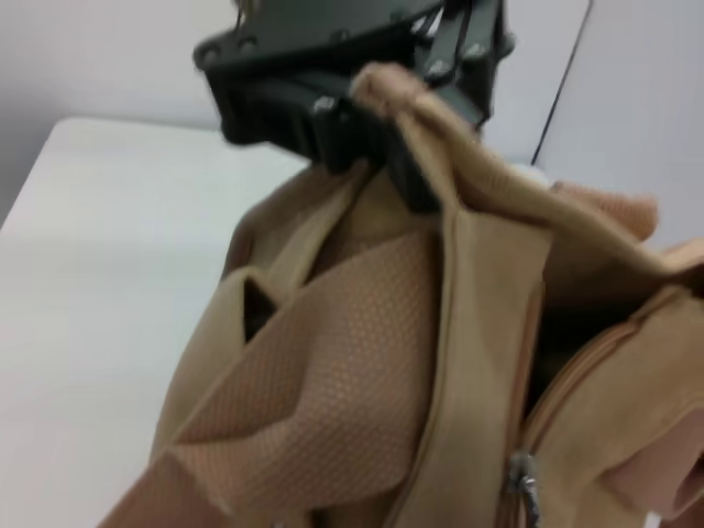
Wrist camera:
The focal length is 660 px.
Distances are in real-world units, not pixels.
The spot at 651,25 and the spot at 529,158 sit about 238mm from each other.
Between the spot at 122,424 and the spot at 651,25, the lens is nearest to the spot at 122,424.
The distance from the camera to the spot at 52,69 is 738mm.
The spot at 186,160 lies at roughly 725mm from the camera.
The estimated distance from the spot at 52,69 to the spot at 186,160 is 181mm.
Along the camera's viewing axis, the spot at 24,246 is 548mm out.
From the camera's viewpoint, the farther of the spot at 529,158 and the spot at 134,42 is the spot at 529,158.
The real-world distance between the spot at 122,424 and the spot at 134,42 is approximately 476mm.
